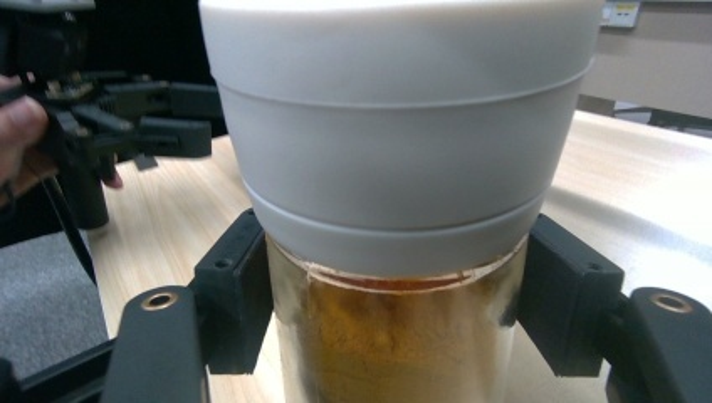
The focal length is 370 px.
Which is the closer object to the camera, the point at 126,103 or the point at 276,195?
the point at 276,195

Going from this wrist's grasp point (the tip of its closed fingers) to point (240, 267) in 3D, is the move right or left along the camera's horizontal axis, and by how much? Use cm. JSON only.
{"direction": "left", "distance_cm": 3.2}

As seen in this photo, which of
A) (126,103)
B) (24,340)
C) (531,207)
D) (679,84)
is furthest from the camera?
(679,84)

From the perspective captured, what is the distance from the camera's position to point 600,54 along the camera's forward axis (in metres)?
1.42

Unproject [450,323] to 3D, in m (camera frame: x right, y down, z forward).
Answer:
(0.018, 0.022, 0.067)

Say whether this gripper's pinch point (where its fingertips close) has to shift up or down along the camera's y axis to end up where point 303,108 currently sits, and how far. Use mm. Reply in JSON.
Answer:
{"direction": "up", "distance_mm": 21}

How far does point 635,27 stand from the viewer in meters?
1.30

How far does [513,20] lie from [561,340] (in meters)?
0.06

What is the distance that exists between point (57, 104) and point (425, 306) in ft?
1.11

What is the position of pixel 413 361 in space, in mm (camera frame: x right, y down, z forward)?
(11, 30, 68)

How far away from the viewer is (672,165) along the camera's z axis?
1.340ft

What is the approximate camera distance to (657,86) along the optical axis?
129.1cm

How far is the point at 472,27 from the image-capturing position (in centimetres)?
4.3

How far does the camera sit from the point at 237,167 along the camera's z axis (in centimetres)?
46.0

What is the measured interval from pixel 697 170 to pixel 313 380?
19.89 inches

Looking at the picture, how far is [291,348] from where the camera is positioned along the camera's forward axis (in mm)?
80

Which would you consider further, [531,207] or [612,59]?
[612,59]

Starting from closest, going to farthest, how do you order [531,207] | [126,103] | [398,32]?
1. [398,32]
2. [531,207]
3. [126,103]

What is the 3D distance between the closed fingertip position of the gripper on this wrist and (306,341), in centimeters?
4.7

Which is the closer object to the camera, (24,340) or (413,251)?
(413,251)

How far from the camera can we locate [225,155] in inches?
19.57

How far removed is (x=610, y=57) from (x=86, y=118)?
5.592ft

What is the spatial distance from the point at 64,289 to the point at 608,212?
1397mm

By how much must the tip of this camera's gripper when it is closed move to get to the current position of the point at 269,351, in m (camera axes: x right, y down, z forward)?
(-0.064, 0.088, 0.123)

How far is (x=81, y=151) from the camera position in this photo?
0.861 ft

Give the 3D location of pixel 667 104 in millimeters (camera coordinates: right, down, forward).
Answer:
(1110, -348, 1284)
